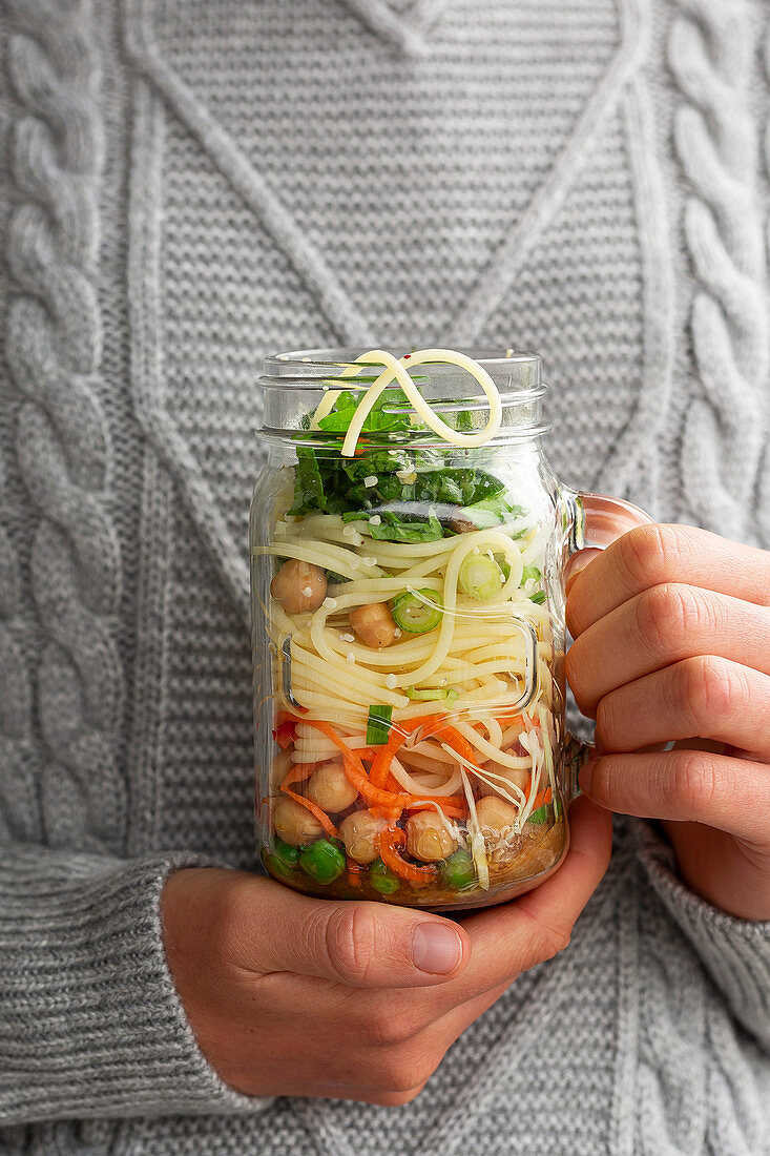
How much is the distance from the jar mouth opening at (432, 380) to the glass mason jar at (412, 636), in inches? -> 2.5in.
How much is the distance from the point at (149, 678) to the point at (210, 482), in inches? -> 2.6in.
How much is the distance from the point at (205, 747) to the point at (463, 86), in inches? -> 9.3in.
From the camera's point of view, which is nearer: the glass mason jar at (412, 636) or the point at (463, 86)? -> The glass mason jar at (412, 636).
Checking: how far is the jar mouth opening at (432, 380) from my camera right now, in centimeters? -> 31.0cm.
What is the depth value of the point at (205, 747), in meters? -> 0.416m.
